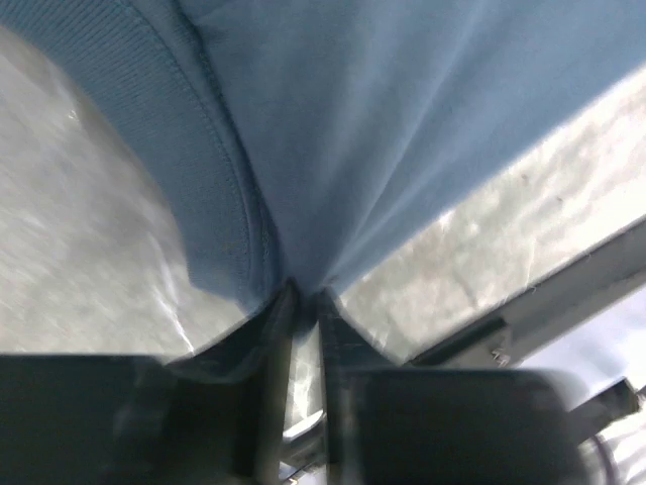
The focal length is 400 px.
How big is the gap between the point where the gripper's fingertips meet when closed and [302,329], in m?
0.02

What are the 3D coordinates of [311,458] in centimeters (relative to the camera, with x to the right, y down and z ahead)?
(-0.8, 16.9, 31.1)

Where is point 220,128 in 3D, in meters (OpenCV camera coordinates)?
(-0.030, -0.034, 0.117)

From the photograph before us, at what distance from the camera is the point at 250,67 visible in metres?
0.11

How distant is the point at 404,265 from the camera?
206 mm

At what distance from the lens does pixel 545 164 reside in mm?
197

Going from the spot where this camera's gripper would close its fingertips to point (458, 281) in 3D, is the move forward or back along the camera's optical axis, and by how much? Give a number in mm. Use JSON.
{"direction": "forward", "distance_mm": 91}

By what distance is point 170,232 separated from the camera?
0.454ft

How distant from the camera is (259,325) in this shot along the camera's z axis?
10.0 centimetres

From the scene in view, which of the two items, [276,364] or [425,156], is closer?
[276,364]

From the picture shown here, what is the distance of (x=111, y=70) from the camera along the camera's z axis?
96 millimetres

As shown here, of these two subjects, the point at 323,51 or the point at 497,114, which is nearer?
the point at 323,51

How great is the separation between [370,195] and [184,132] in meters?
0.07

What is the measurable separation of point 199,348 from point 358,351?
124mm

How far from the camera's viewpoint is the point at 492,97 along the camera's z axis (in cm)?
15.1

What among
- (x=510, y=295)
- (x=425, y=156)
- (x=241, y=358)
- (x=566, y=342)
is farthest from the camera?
(x=566, y=342)

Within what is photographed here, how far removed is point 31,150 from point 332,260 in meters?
0.10

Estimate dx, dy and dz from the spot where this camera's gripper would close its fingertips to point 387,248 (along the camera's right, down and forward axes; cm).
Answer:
(3.7, -1.6, 3.6)

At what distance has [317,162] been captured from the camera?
0.14 meters

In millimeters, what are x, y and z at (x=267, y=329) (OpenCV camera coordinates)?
(-13, 21, 98)

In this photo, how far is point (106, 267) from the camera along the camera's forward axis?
0.14m

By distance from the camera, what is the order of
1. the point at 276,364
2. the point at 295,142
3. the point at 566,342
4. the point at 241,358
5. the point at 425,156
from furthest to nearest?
the point at 566,342 → the point at 425,156 → the point at 295,142 → the point at 276,364 → the point at 241,358

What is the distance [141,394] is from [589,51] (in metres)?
0.20

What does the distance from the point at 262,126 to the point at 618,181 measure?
227 mm

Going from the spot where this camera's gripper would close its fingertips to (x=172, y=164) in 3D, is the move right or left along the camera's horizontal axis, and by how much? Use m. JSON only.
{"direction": "left", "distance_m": 0.039}

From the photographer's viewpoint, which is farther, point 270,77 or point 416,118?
point 416,118

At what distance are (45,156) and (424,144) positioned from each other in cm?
12.5
